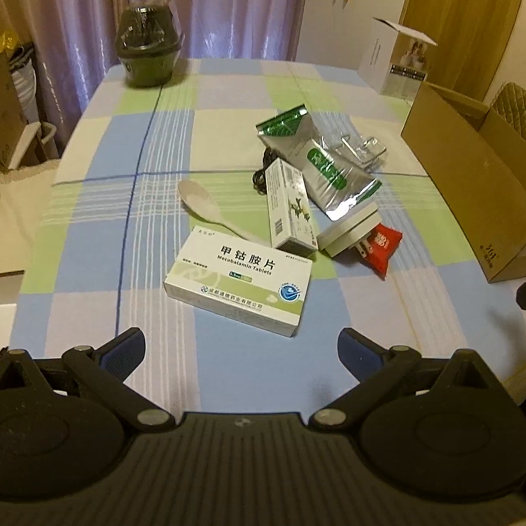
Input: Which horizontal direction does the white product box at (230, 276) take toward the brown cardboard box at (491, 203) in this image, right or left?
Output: right
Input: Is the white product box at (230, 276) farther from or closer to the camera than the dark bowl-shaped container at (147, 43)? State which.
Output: closer
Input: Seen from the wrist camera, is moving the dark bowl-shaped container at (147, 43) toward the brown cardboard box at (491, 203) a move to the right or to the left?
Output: right
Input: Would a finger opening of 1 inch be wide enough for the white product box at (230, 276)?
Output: no
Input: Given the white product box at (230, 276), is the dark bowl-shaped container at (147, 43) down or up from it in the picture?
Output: up
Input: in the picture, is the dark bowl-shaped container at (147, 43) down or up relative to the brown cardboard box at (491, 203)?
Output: up
